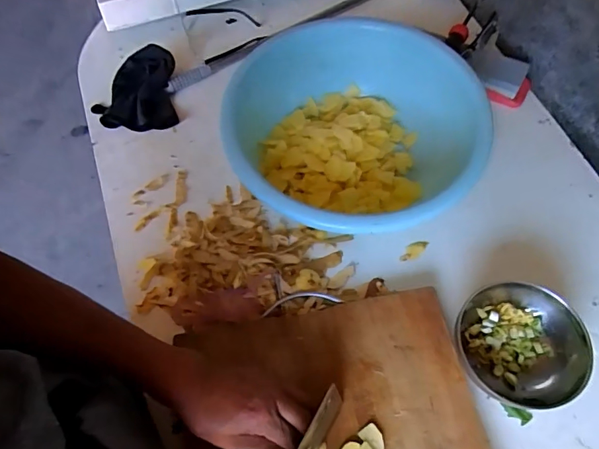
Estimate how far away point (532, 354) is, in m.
0.497
